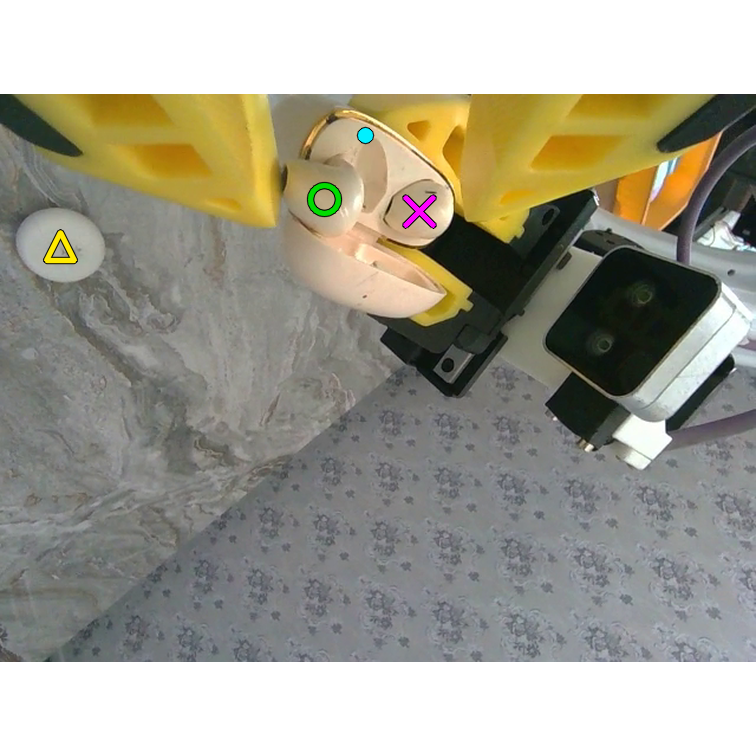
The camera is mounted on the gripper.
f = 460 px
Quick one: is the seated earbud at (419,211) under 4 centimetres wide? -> Yes.
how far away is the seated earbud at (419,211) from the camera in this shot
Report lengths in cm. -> 11.3 centimetres.
